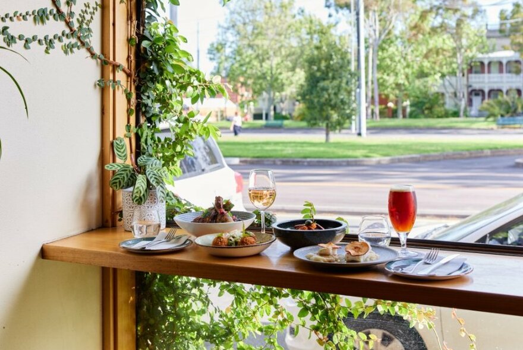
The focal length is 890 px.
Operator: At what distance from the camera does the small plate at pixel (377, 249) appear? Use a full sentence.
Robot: The estimated depth of the small plate at pixel (377, 249) from the camera is 7.9 feet.
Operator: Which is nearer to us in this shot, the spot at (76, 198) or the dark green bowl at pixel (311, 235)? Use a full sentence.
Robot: In the depth comparison of the spot at (76, 198) and the dark green bowl at pixel (311, 235), the closer one is the dark green bowl at pixel (311, 235).
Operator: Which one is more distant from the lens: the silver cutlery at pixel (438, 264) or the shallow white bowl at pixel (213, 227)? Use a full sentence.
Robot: Between the silver cutlery at pixel (438, 264) and the shallow white bowl at pixel (213, 227), the object deeper in the scene is the shallow white bowl.
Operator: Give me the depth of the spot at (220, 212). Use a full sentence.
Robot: The distance from the camera to the spot at (220, 212) is 8.8 feet.
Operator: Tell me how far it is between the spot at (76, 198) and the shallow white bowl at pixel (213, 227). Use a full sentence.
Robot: The vector from the spot at (76, 198) to the shallow white bowl at pixel (213, 227) has a length of 1.7 feet.
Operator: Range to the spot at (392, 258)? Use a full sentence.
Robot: The depth of the spot at (392, 258) is 7.6 feet.
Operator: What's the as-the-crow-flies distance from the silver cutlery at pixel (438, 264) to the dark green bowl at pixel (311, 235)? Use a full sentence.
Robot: In the real scene, the silver cutlery at pixel (438, 264) and the dark green bowl at pixel (311, 235) are separated by 1.3 feet, point to point.
